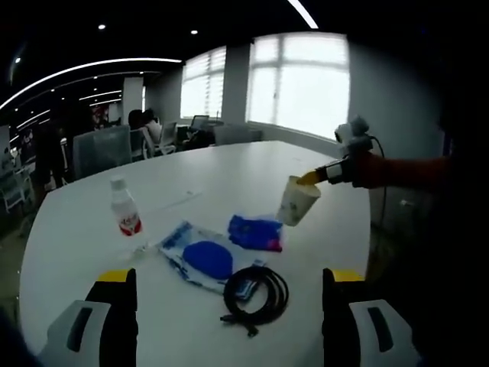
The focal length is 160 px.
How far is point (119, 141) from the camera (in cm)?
83.6
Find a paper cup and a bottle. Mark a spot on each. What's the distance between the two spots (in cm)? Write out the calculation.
Paper cup: pixel (299, 198), depth ≈ 27.1 cm
Bottle: pixel (124, 208), depth ≈ 24.4 cm
Offset across the image ≈ 31.5 cm
Depth offset = 27.1 - 24.4 = 2.7 cm
Total distance = √(offset across the image² + depth offset²) = √(31.5² + 2.7²) = 31.6 cm
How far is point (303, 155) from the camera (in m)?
1.24
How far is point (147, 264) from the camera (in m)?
0.28
